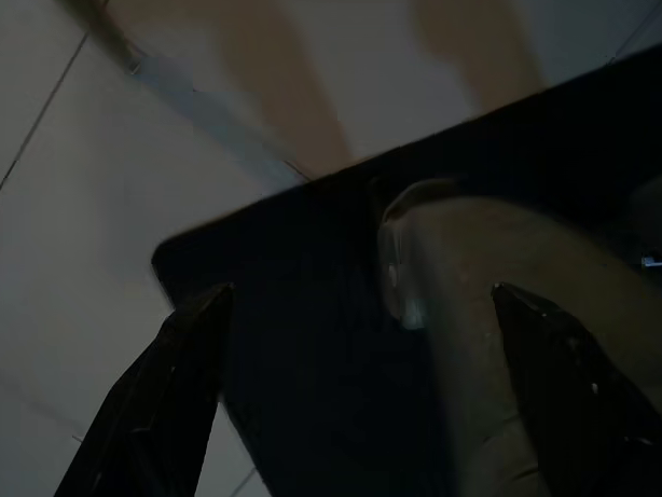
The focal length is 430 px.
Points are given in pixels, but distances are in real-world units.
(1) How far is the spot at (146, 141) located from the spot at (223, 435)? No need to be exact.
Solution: The distance is about 45 centimeters.
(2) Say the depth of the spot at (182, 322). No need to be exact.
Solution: That's 9 centimeters.
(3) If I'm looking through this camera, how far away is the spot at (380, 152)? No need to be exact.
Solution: Estimated at 57 centimeters.
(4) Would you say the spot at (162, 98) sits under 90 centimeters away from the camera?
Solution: yes
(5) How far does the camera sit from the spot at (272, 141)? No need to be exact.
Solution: About 55 centimeters from the camera.
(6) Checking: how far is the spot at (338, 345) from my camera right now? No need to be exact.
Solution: About 63 centimeters.
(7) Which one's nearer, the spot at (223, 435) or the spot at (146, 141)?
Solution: The spot at (146, 141) is closer to the camera.
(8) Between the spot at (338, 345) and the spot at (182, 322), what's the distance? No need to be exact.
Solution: I'd say 56 centimeters.
